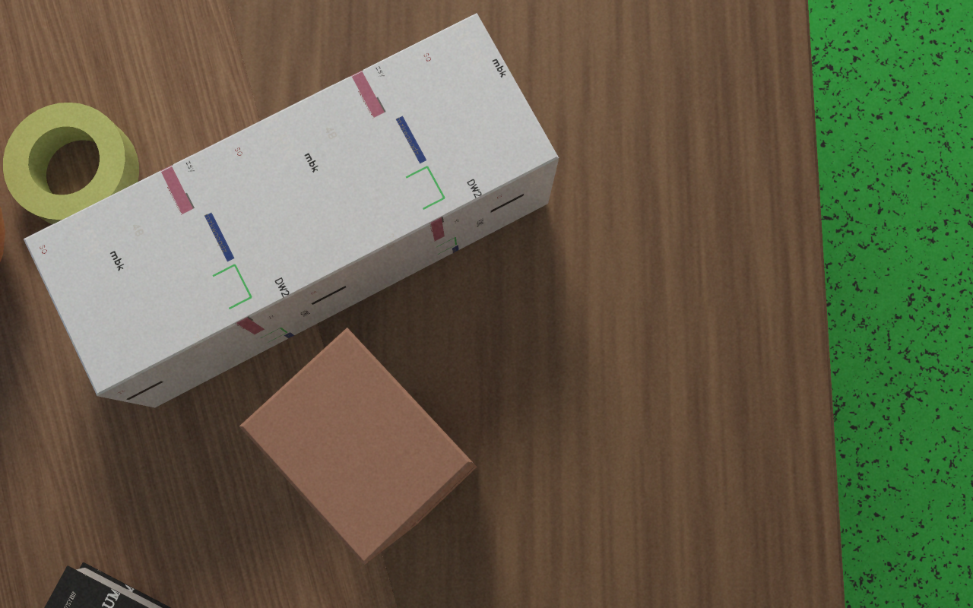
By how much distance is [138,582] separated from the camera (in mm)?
441

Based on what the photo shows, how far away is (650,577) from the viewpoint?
0.44 m

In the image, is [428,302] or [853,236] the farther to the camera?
[853,236]

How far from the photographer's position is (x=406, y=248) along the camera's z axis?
1.354 feet

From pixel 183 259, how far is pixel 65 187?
0.381 ft

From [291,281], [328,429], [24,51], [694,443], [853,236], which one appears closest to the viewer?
[328,429]

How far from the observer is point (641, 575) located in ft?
1.45

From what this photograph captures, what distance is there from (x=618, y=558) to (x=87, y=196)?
286 millimetres

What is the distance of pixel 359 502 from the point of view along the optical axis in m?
0.25

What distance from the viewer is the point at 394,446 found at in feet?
0.83

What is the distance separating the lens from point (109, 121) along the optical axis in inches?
17.96

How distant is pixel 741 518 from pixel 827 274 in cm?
85.8

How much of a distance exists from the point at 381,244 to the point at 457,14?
0.15m

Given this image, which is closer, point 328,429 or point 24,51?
point 328,429

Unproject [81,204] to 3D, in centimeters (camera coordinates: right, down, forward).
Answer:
(-18.0, -4.4, 45.0)

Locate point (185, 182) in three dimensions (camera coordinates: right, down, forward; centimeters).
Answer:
(-11.9, -4.8, 39.8)

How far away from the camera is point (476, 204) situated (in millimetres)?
404
